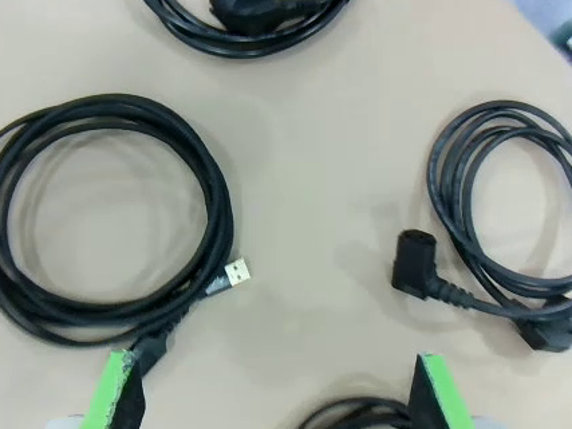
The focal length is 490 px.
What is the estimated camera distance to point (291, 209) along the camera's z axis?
290 millimetres

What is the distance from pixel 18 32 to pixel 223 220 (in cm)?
19.1

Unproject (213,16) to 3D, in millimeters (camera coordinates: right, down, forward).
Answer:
(-46, -129, 297)

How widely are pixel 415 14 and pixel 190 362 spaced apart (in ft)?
0.937

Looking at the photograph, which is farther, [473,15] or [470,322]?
[473,15]

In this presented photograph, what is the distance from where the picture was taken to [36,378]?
0.246 m

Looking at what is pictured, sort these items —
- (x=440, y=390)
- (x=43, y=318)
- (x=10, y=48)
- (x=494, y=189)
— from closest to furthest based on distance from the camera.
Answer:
(x=440, y=390)
(x=43, y=318)
(x=10, y=48)
(x=494, y=189)

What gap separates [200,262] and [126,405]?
0.151 m

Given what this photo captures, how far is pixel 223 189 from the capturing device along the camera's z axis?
10.44 inches

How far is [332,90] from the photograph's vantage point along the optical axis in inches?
12.10

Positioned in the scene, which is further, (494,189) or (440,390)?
(494,189)

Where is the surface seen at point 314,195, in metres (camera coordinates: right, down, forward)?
(0.017, -0.012, 0.294)

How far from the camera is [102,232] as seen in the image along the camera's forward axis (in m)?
0.267

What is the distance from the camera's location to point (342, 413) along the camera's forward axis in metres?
0.276

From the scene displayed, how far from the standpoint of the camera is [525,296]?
0.290 meters

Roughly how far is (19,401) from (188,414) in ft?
0.339

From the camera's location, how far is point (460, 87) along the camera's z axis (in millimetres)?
328

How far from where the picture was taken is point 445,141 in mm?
314

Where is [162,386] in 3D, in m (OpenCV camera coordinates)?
(-0.071, 0.099, 0.261)

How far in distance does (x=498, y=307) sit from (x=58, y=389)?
270 mm

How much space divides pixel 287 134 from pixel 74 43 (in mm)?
151

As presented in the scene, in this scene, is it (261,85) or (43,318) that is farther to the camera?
(261,85)

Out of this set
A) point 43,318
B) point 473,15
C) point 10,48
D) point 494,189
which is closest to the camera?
point 43,318
